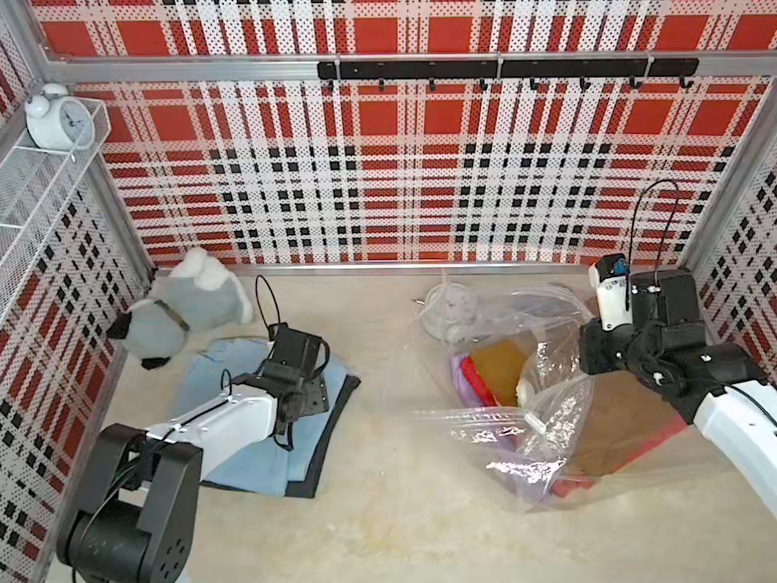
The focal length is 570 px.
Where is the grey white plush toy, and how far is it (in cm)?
(202, 290), 107.8 cm
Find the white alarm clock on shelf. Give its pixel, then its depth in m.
(56, 120), 0.811 m
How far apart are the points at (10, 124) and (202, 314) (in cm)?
41.2
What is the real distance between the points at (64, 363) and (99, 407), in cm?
13.3
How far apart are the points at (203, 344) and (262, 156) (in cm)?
37.0
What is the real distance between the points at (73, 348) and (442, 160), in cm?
75.3
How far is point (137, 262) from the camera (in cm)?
121.5
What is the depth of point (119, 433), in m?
0.50
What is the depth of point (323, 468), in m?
0.95
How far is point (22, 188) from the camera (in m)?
0.82
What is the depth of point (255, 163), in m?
1.09
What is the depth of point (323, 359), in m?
0.81
